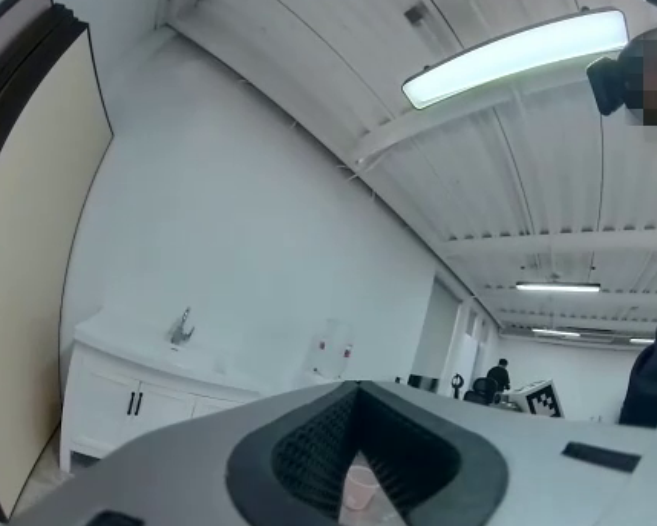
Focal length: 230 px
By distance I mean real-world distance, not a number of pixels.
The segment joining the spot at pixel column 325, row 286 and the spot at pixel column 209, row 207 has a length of 1.2 m.
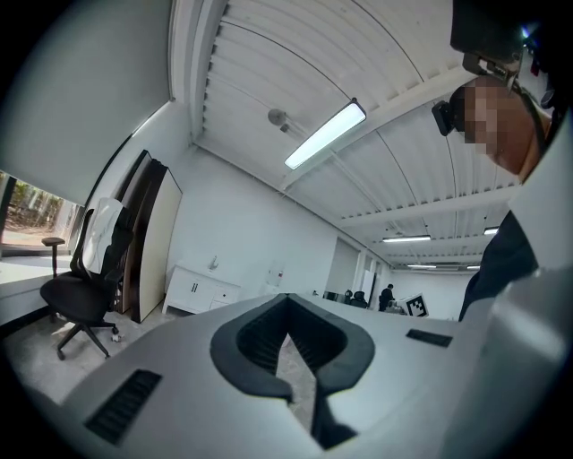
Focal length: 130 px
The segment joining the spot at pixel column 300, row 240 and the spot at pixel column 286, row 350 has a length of 2.2 m.
